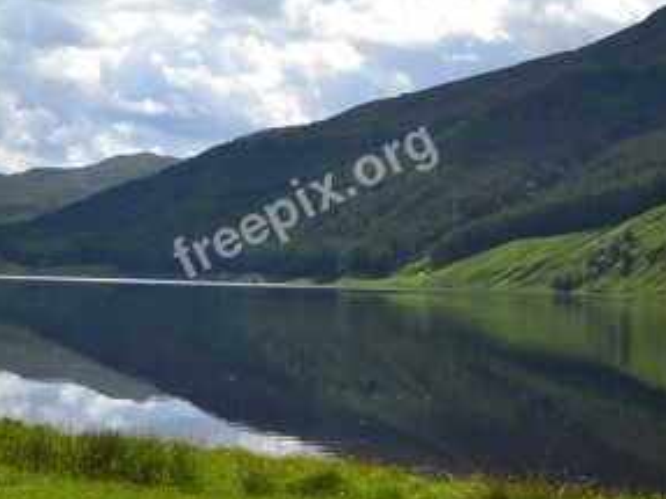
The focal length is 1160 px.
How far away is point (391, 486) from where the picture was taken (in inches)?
1366

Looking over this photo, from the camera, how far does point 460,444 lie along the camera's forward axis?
56534 millimetres

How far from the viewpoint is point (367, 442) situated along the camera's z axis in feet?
185

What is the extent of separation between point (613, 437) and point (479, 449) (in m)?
8.14

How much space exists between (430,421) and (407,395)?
11.3m

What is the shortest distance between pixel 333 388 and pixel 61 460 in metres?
45.7

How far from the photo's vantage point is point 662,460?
51706 mm

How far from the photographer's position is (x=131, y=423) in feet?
197

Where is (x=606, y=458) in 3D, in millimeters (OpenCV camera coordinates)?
(12554, 9619, 52448)

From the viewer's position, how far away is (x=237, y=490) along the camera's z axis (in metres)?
32.2

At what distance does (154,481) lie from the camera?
3298 centimetres

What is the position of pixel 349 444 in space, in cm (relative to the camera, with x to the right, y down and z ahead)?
(80, 942, 5529)

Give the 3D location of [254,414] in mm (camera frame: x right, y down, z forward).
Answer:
(-4473, 9464, 65796)

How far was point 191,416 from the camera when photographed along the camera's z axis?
64127 millimetres

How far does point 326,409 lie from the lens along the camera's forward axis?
68.3 m
